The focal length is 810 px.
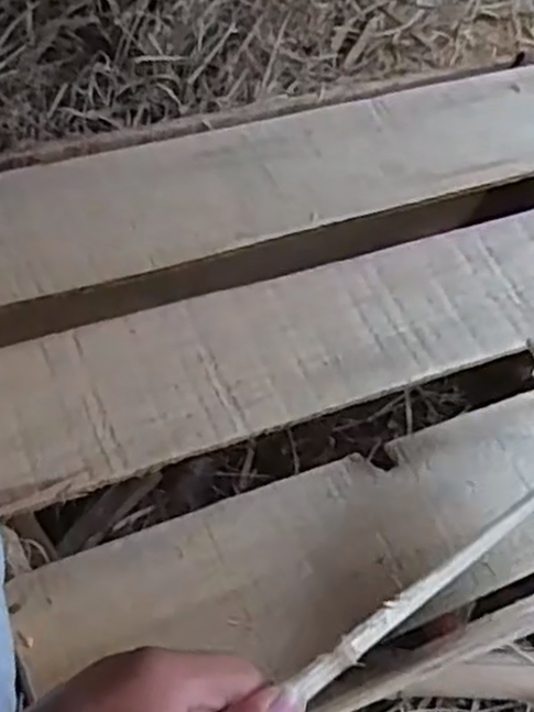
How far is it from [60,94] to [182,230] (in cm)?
59.7

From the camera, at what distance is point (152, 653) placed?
0.25m

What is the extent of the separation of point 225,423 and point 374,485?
0.08 m

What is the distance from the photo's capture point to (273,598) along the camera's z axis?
380 millimetres

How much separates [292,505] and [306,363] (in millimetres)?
86

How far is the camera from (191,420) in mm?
419

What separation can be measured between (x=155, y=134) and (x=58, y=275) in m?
0.14

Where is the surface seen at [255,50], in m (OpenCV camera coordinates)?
(-0.017, -0.363, 1.012)

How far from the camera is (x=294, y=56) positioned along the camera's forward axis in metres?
1.03

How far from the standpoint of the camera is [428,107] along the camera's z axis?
0.60 meters

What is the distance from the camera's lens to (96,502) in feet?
2.52

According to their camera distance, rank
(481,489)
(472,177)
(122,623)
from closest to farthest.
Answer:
(122,623) → (481,489) → (472,177)

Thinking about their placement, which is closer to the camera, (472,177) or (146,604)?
(146,604)

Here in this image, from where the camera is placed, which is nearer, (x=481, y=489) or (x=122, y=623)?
(x=122, y=623)

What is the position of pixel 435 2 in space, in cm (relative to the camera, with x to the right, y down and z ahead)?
(22.1, -46.7, 115.4)

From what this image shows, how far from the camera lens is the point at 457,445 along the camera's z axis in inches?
17.76

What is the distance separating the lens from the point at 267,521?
15.74 inches

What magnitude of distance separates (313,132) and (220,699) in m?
0.40

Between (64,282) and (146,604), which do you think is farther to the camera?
(64,282)

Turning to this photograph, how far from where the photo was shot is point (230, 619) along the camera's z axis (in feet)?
1.21

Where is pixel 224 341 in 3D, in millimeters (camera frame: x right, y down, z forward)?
(-25, -7, 453)

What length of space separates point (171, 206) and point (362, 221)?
12.4 cm

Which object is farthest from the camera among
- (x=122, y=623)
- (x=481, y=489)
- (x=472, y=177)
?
(x=472, y=177)
